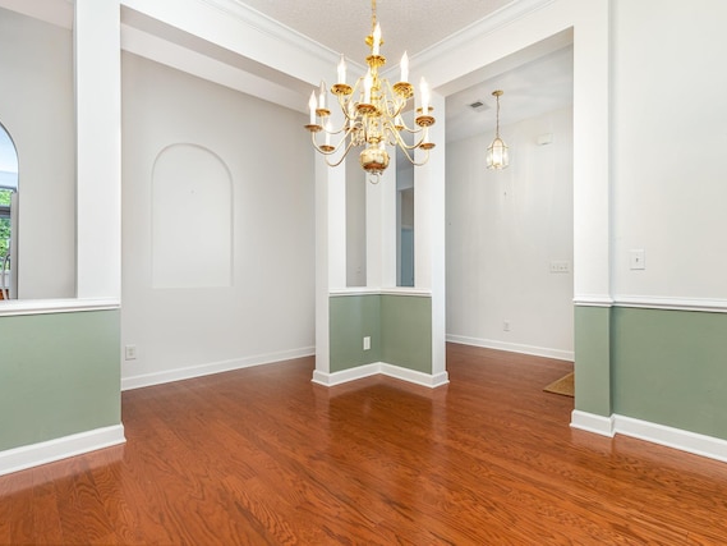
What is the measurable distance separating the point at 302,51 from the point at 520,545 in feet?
11.9

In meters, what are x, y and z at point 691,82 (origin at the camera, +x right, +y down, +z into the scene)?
(1.93, -1.11, 2.08)

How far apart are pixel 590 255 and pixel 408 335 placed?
179cm

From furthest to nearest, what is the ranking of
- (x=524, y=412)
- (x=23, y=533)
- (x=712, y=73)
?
1. (x=524, y=412)
2. (x=712, y=73)
3. (x=23, y=533)

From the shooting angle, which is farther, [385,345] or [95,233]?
[385,345]

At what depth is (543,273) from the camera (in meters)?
4.51

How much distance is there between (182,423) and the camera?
2.64 meters

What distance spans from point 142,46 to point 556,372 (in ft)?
16.2

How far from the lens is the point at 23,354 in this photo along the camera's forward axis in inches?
83.1

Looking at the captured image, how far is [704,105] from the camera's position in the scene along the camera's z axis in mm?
2037

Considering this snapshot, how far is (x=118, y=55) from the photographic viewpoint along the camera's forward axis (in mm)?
2391

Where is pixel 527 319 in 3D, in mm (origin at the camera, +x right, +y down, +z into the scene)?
(2098, 589, 4633)

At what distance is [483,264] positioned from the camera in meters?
5.11

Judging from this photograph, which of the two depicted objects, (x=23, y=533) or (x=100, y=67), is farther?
(x=100, y=67)

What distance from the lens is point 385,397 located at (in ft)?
10.3

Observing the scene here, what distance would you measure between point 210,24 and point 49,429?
9.13 ft

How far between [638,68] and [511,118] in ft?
7.83

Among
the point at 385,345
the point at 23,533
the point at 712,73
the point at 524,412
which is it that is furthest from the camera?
the point at 385,345

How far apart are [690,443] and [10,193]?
195 inches

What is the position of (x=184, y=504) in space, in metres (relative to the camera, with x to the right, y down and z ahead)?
(-0.81, 1.06, 1.73)

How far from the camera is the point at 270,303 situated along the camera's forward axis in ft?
14.4

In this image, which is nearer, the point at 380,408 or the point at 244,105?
the point at 380,408

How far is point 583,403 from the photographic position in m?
2.43
